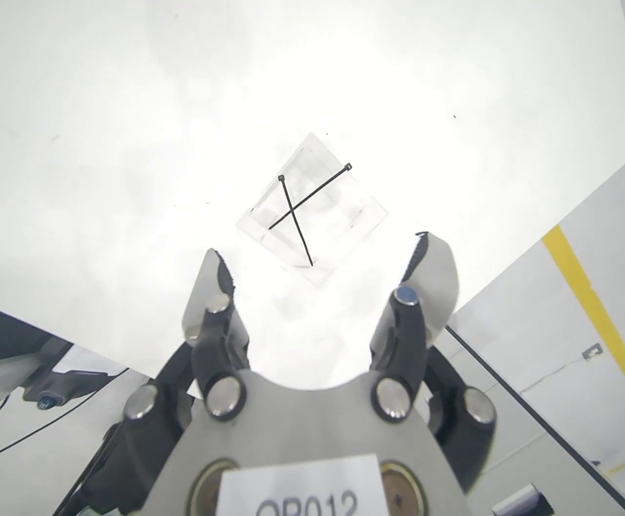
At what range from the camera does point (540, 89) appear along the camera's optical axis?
0.674ft

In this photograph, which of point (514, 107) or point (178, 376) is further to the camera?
point (514, 107)

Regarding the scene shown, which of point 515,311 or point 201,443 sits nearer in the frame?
point 201,443

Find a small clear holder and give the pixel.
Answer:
[342,204]

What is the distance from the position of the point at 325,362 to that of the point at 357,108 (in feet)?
0.962

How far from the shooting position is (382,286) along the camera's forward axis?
25.8 cm

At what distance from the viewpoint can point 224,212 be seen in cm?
20.9

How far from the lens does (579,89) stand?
0.688 feet

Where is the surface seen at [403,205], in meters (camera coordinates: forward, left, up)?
(0.229, -0.080, 0.038)

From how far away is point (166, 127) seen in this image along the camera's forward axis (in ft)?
0.590

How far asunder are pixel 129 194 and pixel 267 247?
128 millimetres

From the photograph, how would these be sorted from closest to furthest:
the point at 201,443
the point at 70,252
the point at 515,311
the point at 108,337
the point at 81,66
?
the point at 201,443, the point at 81,66, the point at 70,252, the point at 108,337, the point at 515,311

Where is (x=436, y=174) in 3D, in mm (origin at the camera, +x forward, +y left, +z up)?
(222, -113, 69)

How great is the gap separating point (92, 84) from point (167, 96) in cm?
5.3

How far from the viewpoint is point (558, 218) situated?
0.262 meters

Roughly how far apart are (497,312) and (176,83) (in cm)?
140.7

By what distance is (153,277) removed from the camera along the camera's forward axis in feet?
0.725

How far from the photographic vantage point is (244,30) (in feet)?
0.537
